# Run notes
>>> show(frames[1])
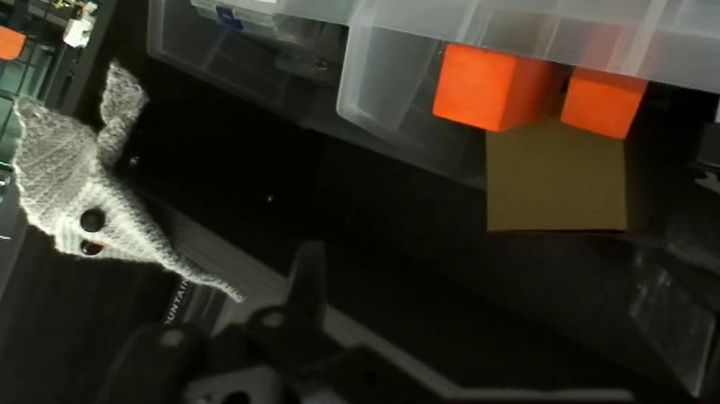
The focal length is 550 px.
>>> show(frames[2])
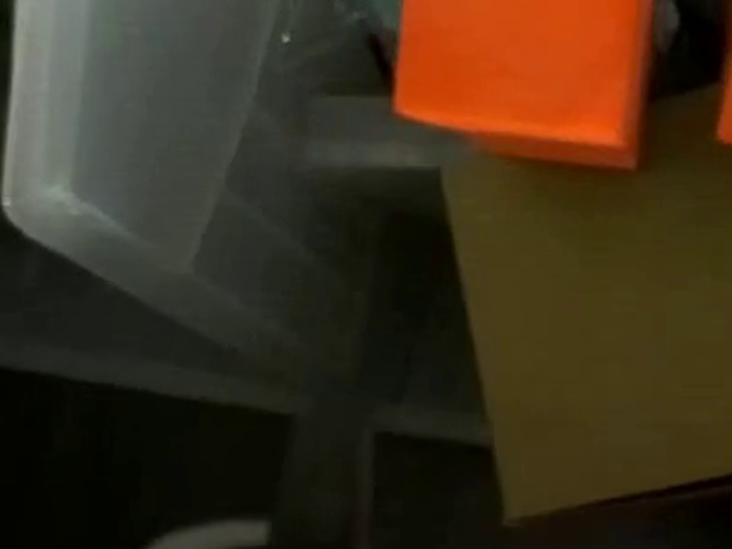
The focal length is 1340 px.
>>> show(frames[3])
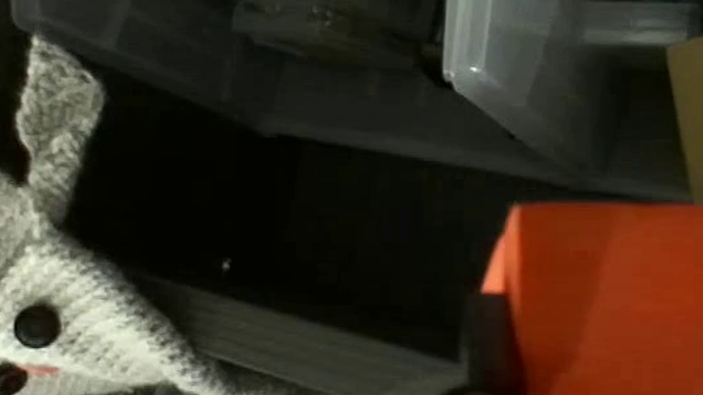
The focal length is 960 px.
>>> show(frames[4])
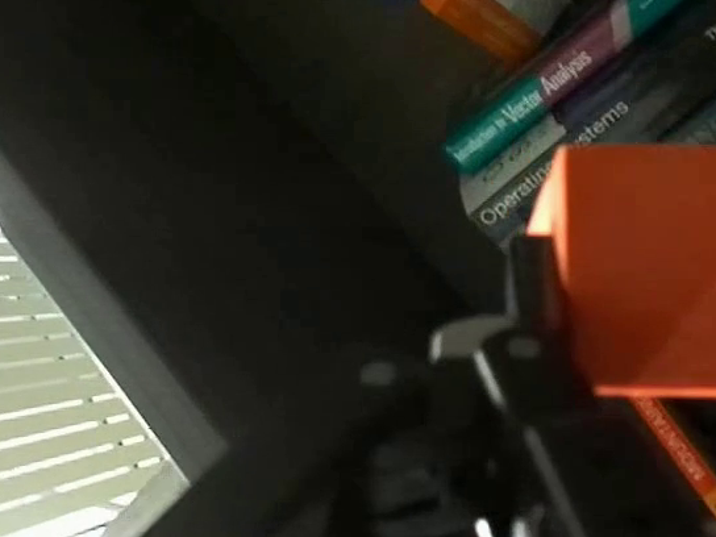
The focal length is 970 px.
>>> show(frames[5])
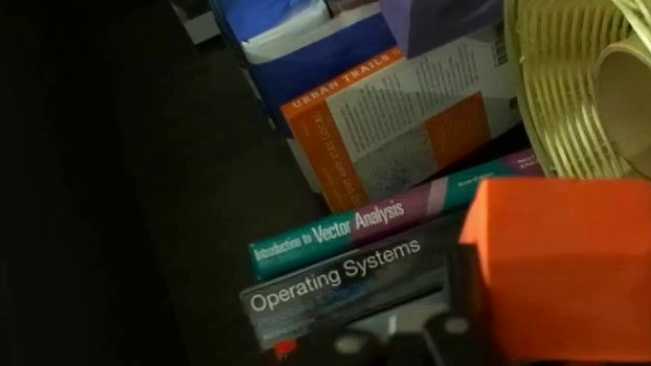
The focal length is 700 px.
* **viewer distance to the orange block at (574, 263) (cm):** 14.1
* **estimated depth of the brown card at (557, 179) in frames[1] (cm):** 38.7
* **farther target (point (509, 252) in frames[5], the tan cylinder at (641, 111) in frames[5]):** tan cylinder at (641, 111) in frames[5]
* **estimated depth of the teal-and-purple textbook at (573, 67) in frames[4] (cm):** 50.5
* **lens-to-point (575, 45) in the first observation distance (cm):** 29.5
